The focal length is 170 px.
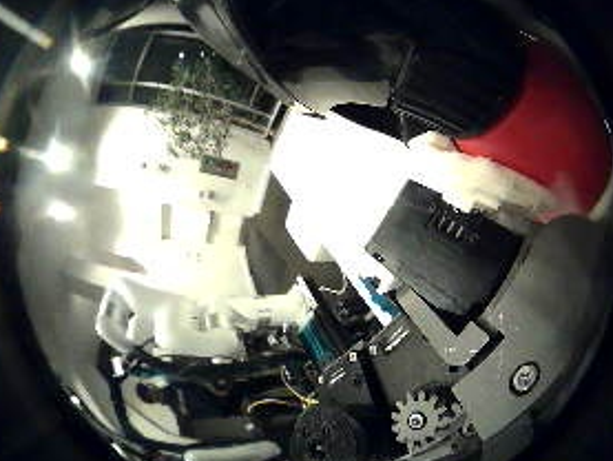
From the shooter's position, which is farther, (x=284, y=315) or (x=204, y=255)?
(x=204, y=255)

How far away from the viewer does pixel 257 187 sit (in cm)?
337.5

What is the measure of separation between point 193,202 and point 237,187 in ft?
3.133

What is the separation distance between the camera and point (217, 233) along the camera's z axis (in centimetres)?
368.0

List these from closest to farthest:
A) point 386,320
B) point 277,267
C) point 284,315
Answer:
point 386,320, point 284,315, point 277,267

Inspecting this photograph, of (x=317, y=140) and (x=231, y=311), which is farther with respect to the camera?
(x=317, y=140)

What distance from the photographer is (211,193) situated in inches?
119.21

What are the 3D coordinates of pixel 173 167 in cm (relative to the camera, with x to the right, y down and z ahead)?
(-242.3, -109.0, 243.7)

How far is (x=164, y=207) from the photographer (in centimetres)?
276.9

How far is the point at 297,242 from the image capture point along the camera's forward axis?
1.400 metres

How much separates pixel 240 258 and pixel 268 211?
1.640m

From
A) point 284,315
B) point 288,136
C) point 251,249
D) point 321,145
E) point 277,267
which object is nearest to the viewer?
point 284,315

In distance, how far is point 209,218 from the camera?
3.354 metres

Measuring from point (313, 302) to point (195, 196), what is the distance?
336.6 centimetres

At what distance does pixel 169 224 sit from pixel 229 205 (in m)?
1.408

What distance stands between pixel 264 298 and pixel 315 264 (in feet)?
4.017

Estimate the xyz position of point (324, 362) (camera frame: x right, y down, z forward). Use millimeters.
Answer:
(47, 401, 431)

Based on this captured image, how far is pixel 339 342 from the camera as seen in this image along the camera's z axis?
15.87 inches

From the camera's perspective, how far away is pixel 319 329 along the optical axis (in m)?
0.469

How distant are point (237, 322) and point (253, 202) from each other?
3.361 metres

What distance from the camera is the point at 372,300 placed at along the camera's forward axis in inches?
15.03

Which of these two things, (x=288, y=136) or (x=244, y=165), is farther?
(x=244, y=165)

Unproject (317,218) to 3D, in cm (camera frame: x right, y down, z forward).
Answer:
(4.2, -4.7, 64.7)
